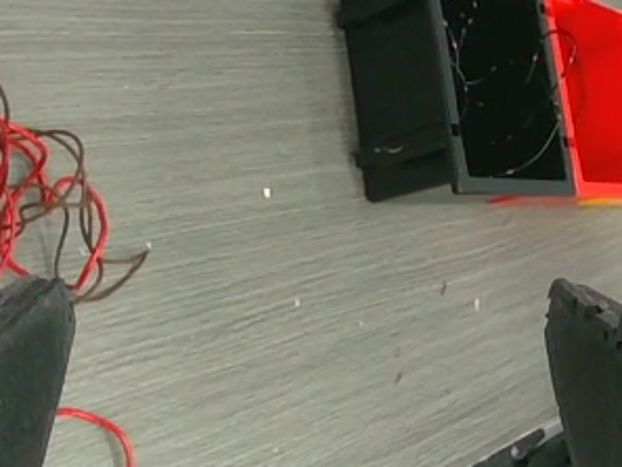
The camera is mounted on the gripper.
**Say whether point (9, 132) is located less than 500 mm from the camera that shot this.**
Yes.

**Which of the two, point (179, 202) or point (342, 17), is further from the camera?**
Point (342, 17).

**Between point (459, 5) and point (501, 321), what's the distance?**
218 mm.

